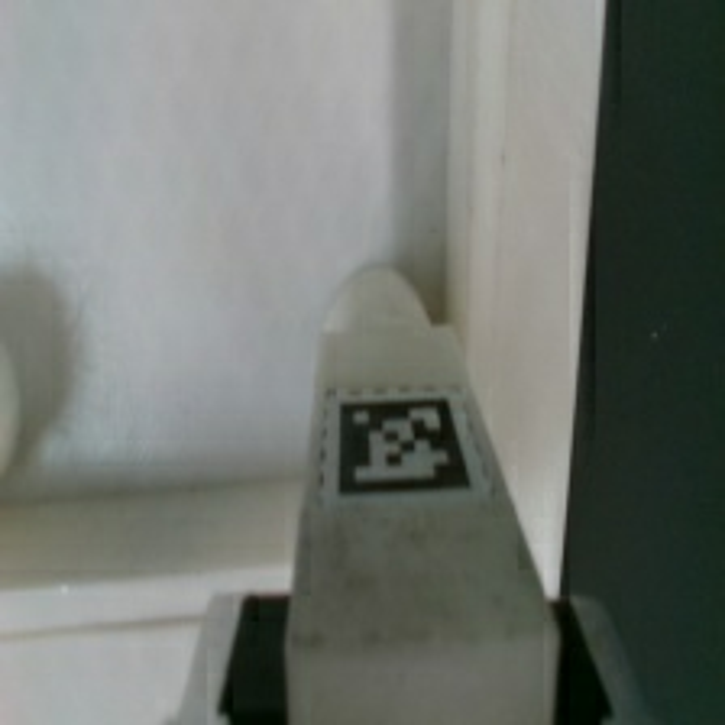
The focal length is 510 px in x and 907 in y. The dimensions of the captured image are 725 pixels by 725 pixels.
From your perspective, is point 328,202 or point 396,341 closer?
point 396,341

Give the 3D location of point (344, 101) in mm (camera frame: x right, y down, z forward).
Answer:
(-6, -37, 131)

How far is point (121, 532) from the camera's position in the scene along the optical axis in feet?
0.44

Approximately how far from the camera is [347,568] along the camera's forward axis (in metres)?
0.06

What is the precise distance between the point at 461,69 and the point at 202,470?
0.09 meters

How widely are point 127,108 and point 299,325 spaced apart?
5.2cm

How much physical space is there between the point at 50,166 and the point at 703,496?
199 mm

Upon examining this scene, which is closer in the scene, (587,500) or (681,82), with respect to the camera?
(681,82)

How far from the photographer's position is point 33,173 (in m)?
0.13

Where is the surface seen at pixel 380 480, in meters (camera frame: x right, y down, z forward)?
(0.002, 0.010, 0.075)

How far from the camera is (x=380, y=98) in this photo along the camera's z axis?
0.13 meters

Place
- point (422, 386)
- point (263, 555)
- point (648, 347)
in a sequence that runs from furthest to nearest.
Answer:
1. point (648, 347)
2. point (263, 555)
3. point (422, 386)

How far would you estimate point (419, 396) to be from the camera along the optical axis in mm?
89

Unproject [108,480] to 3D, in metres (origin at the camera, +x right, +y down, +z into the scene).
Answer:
(-0.073, 0.020, 0.144)

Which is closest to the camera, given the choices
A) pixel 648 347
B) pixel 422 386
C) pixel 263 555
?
pixel 422 386

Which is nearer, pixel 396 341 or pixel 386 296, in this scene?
pixel 396 341

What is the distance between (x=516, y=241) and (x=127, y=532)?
0.11 m

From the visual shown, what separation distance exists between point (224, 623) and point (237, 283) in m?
0.07

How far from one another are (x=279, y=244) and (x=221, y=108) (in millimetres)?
24

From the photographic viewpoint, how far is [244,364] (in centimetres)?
14.1

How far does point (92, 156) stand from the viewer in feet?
0.42

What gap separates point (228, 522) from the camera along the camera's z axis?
0.14 m

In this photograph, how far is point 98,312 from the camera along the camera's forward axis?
135 mm
